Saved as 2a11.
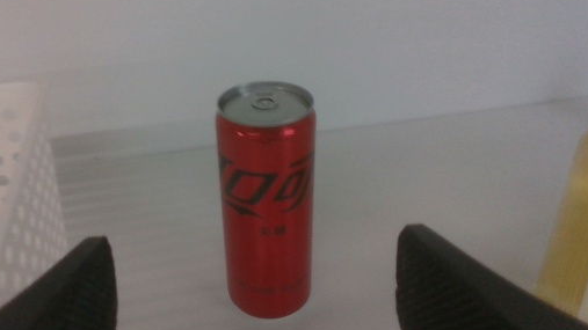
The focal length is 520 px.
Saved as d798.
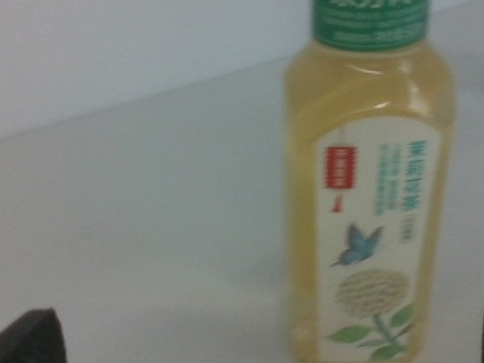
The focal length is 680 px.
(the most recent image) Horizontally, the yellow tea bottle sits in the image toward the right.
